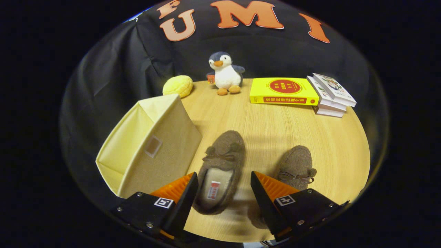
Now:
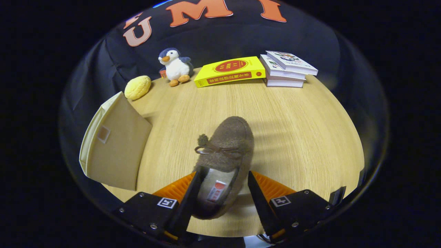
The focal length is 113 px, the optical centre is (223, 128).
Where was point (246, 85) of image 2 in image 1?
[298, 110]
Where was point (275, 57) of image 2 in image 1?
[324, 83]
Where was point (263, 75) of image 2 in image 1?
[316, 103]
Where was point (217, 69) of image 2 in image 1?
[271, 86]
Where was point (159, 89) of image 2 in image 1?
[203, 94]
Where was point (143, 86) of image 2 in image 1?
[186, 87]
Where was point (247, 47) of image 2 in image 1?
[295, 65]
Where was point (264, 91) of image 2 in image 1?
[314, 119]
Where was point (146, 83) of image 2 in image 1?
[189, 85]
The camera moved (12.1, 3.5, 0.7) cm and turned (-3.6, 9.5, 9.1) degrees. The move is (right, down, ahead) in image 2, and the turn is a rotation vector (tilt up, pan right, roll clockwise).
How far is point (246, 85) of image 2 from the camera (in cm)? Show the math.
Same point in image 1: (298, 110)
Lens distortion: too large to triangulate
Estimated depth ≈ 37.5 cm
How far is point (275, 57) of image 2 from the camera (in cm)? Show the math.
Same point in image 1: (324, 83)
Lens distortion: too large to triangulate
Estimated depth ≈ 33.7 cm
